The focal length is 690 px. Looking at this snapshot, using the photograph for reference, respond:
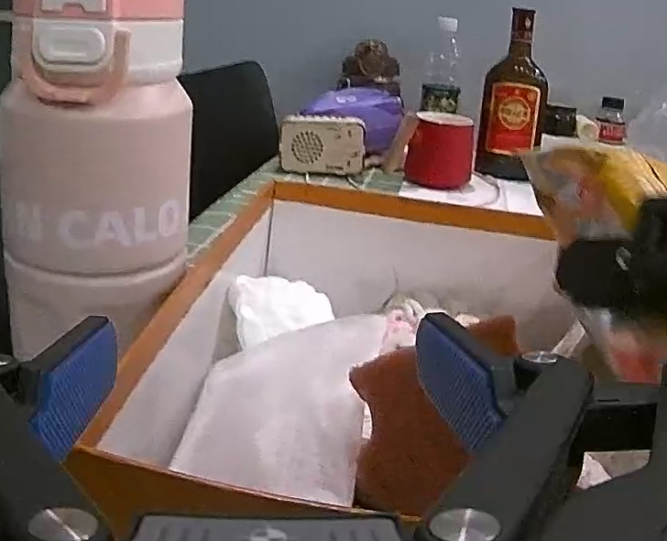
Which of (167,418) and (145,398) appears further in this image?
(167,418)

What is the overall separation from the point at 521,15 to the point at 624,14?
253 millimetres

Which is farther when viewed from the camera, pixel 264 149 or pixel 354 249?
pixel 264 149

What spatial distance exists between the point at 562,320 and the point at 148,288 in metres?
0.269

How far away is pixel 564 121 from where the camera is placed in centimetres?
102.4

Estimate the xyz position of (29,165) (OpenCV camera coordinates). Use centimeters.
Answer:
(-10.7, -3.5, 22.3)

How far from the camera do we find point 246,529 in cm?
6.5

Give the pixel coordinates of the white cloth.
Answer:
[282, 405]

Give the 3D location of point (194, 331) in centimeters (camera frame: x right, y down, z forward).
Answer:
(-5.7, 2.6, 28.2)

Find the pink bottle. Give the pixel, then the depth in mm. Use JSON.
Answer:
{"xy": [93, 177], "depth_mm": 226}

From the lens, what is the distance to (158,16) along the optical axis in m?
0.224

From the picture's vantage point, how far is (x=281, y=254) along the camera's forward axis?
1.422ft

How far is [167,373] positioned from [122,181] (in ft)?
0.239

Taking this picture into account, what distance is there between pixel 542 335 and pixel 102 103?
310mm

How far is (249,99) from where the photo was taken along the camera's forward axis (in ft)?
3.129

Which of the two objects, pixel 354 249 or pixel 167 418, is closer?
pixel 167 418

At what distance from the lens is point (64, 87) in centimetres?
21.1

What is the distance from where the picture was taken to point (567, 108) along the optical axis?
107.2cm

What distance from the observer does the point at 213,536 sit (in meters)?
0.064
